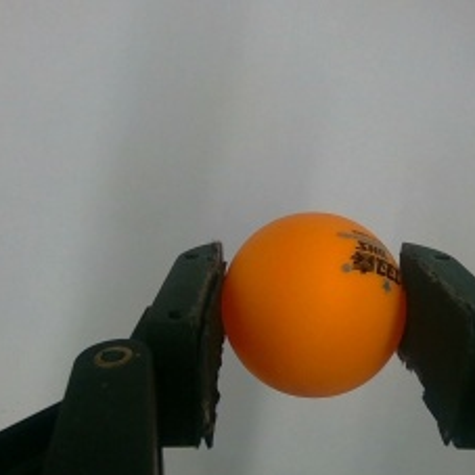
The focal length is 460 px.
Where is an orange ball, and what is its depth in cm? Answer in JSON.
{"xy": [312, 291], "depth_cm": 7.5}
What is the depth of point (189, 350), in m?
0.070
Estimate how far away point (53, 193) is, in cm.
27.0
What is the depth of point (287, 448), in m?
0.229
